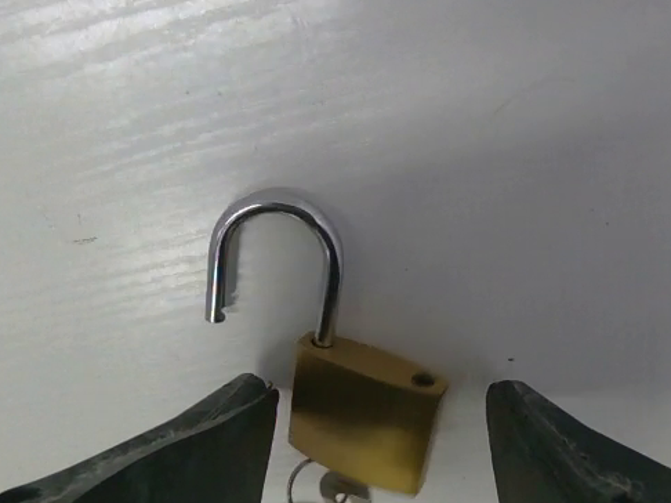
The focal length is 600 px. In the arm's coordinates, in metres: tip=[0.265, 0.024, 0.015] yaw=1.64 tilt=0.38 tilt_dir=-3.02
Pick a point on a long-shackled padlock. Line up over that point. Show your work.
Long-shackled padlock: at (366, 395)
Going straight down, the gripper lands at: (379, 386)
Gap right in the picture: about -0.003 m
Gap up in the picture: about -0.001 m
Picture right, in the arm's axes = (cos(yaw), sin(yaw)) = (cos(1.64), sin(1.64)) = (-0.069, 0.998)
Picture up, in the arm's axes = (-sin(yaw), cos(yaw)) = (-0.998, -0.069)
Move = gap right * picture right + gap up * picture up = -0.003 * (-0.069, 0.998) + (-0.001) * (-0.998, -0.069) = (0.001, -0.003) m
New position = tip + move = (0.265, 0.024) + (0.001, -0.003) = (0.266, 0.021) m
Length of the move = sqrt(0.001^2 + (-0.003)^2) = 0.003 m
Lined up to begin with (within 0.02 m)? 0.003 < 0.02, so yes
